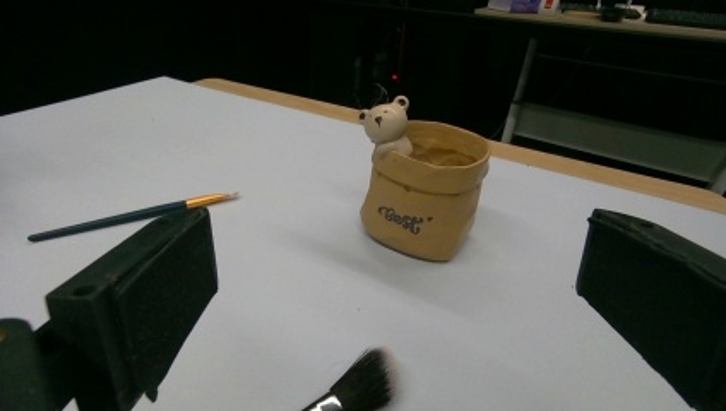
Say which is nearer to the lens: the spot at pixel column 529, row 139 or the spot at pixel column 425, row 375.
spot at pixel column 425, row 375
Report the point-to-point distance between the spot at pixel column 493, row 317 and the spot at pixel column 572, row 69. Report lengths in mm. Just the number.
1523
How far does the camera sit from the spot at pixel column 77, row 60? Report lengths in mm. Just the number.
1060
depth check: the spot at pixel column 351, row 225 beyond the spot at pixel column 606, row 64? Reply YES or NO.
NO.
